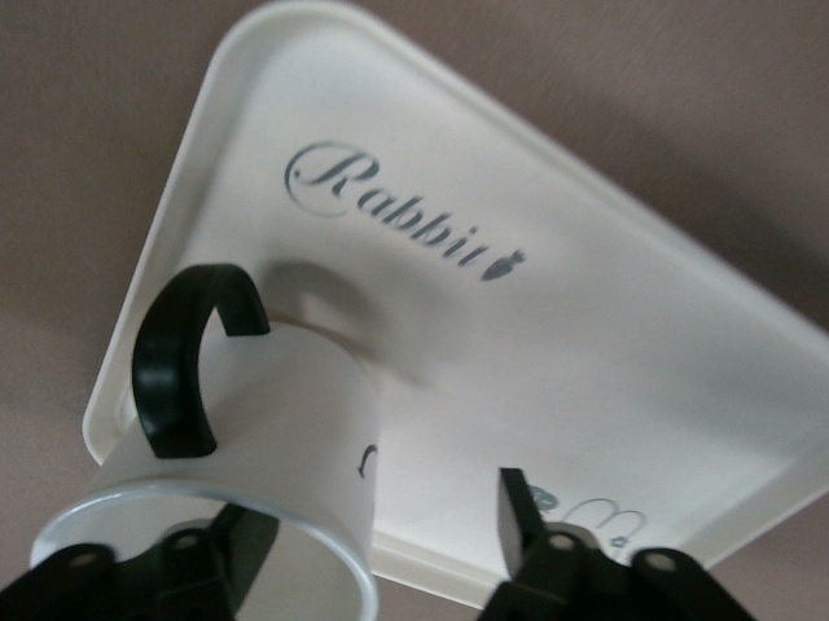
What horizontal-and-vertical displacement aligns the gripper with the tray located at (539,329)? Measure in inches.
Answer: right: 2.3, up: 2.1
Distance from the jaw tips to the tray located at (539,329) along the approach axis? Measure in inches.
Answer: 1.5
